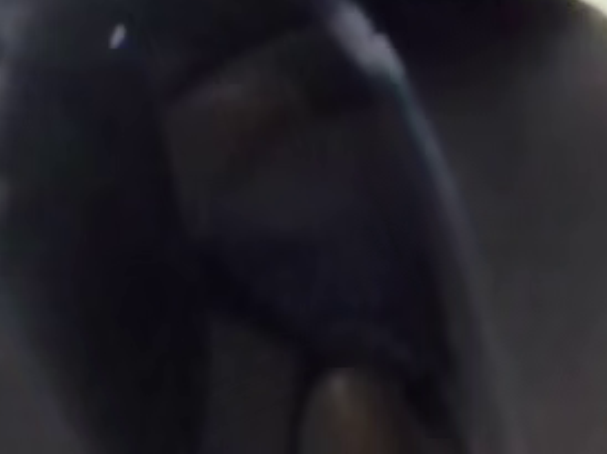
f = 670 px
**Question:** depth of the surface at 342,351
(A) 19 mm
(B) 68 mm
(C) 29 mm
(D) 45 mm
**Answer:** B

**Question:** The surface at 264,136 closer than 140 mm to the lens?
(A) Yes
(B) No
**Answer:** A

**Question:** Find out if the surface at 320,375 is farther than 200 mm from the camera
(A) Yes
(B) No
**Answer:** B

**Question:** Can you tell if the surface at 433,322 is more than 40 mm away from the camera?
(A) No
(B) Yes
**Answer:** B

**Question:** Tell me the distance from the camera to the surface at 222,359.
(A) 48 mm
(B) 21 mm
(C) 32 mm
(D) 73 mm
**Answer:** D

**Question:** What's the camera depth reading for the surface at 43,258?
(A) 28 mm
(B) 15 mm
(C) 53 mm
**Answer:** C

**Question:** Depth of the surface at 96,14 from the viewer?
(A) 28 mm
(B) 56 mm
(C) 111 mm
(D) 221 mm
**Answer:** B

